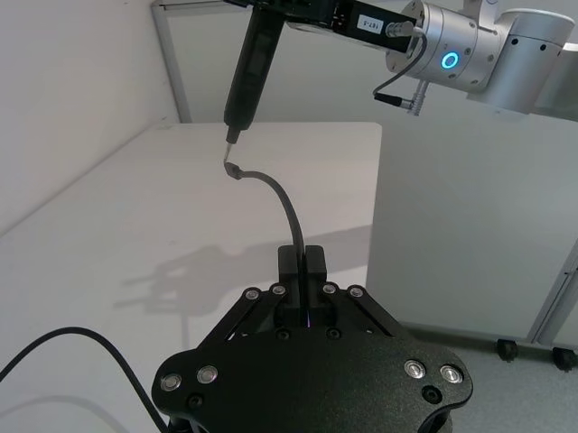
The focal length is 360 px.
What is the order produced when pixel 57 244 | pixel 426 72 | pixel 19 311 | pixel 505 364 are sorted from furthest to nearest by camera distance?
1. pixel 505 364
2. pixel 57 244
3. pixel 19 311
4. pixel 426 72

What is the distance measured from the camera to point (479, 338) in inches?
44.89

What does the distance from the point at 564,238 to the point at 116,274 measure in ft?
3.336

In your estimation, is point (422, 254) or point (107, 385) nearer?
point (107, 385)

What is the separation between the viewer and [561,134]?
0.767 metres

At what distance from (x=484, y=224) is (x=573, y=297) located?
0.338m

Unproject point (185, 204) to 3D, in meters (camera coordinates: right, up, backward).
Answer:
(-0.176, 0.023, -0.610)

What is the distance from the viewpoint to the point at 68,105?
64.7 centimetres

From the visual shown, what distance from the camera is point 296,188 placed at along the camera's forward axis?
59.6cm

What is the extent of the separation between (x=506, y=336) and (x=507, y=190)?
518mm

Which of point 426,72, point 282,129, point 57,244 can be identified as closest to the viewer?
point 426,72

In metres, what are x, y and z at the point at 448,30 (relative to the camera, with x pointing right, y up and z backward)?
(0.129, 0.151, -0.283)

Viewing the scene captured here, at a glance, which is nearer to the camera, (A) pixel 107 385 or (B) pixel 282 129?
(A) pixel 107 385

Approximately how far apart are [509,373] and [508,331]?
125mm

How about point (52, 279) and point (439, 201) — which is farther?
point (439, 201)

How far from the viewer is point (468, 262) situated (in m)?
1.002

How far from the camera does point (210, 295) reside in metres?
0.421

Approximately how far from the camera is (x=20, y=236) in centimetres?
53.8

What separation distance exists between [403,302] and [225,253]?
0.826 metres

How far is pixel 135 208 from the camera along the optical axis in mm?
607

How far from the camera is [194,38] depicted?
86.5 cm

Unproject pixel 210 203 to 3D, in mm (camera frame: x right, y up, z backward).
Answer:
(-132, 25, -608)

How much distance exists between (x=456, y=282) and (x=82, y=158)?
101.8cm
